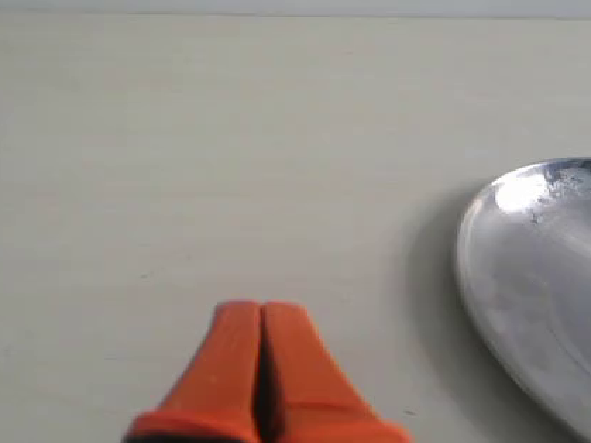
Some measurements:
Could you figure out which of the spot at pixel (114, 333) and the spot at pixel (301, 329) is farther away?

spot at pixel (114, 333)

Measure the straight-line distance from the spot at pixel (442, 162) to the spot at pixel (301, 329). I need it in cm.

38.3

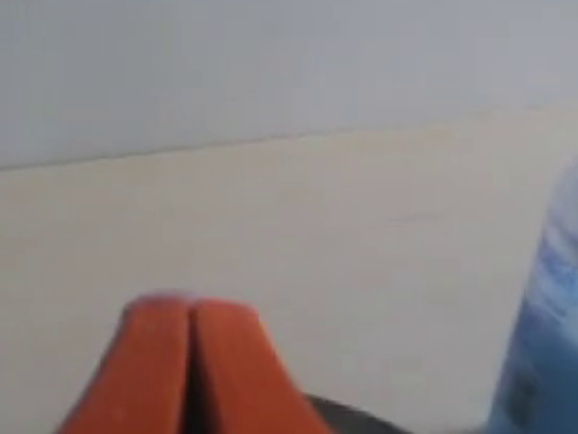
Could you figure out which of the spot at pixel (332, 397) and the spot at pixel (134, 243) is farther away?

spot at pixel (134, 243)

Measure the straight-line distance from the spot at pixel (238, 395) to the spot at pixel (506, 69). I need it in cm.

88.6

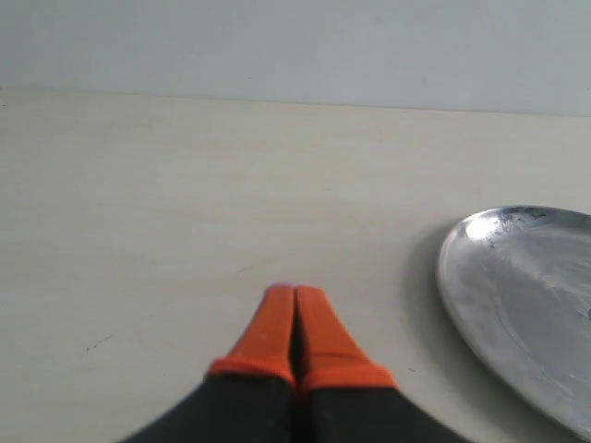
Could you figure out which of the spot at pixel (208, 65) and the spot at pixel (347, 281) is farther away?

spot at pixel (208, 65)

Measure the straight-line distance from the spot at pixel (347, 281) to the spot at pixel (427, 156). I need it in cm.

24.8

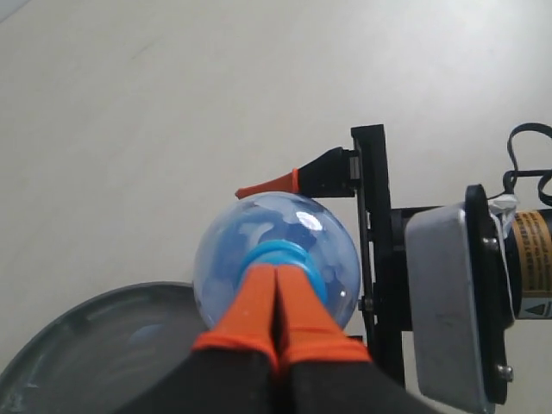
Could you figure out which of the spot at pixel (309, 331) and the spot at pixel (103, 14) is farther away?

spot at pixel (103, 14)

Measure the straight-line distance from the spot at pixel (31, 161) to the spot at pixel (103, 14). I need it in cm.

18.0

